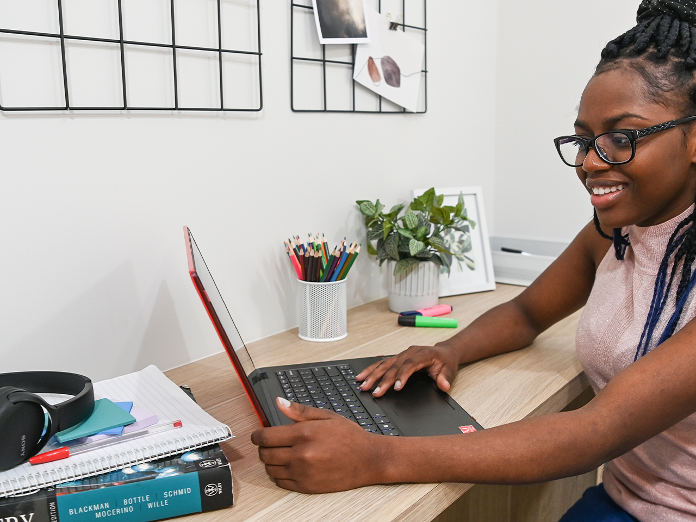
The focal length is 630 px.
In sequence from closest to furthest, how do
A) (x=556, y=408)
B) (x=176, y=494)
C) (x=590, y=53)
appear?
(x=176, y=494) < (x=556, y=408) < (x=590, y=53)

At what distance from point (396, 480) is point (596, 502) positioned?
48 centimetres

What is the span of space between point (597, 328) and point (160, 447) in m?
0.64

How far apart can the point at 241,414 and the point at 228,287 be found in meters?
0.30

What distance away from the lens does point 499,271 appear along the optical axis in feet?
5.18

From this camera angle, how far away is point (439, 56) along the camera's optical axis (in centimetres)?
151

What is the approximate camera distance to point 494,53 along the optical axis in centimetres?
171

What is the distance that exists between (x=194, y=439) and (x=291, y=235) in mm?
594

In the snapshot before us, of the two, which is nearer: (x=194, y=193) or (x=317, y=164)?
(x=194, y=193)

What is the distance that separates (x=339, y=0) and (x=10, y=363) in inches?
33.7

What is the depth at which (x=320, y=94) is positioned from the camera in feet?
4.08

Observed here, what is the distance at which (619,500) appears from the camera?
0.94 metres

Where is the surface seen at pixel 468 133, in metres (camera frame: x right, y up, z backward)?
(0.31, 0.33, -1.63)

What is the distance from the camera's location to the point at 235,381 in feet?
3.33

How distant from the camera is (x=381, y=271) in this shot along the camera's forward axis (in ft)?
4.74

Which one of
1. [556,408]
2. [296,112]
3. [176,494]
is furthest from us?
[296,112]

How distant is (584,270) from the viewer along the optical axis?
1113 millimetres

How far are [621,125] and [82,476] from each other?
29.2 inches

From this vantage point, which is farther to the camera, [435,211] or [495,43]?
[495,43]

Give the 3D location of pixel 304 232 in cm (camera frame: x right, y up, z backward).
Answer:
(-8, 6, -125)

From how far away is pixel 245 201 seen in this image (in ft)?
3.71

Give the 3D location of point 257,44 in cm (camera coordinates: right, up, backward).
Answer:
(-16, 38, -111)
